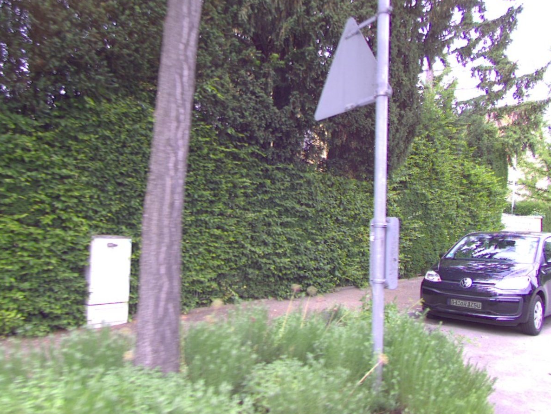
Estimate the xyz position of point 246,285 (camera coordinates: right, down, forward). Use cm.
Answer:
(-50, 127, 774)

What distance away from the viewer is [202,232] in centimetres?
700

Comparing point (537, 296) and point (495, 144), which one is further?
point (495, 144)

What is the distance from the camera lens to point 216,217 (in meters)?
6.96

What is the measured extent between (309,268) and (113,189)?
4.34 metres

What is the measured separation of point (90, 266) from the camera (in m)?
5.45

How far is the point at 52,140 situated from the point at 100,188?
83 centimetres

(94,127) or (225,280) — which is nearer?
(94,127)

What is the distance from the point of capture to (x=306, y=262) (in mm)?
8606

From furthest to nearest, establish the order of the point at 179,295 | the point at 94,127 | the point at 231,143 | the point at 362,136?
the point at 362,136 > the point at 231,143 > the point at 179,295 > the point at 94,127

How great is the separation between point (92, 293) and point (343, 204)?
5.54 m

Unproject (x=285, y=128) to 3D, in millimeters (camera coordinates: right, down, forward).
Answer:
(141, -1259, 7884)

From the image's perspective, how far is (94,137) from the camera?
569cm

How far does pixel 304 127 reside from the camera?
27.1ft

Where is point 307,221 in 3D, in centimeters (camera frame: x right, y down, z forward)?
(58, 26, 880)

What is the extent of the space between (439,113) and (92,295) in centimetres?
1117

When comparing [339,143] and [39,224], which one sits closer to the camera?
[39,224]

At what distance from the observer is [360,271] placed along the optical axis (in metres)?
10.1

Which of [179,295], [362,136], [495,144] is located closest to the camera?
[179,295]

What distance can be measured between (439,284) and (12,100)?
258 inches

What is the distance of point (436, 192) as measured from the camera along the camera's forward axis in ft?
42.2

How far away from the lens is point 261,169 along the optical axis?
25.5ft

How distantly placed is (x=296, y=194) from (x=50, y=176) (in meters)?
4.54
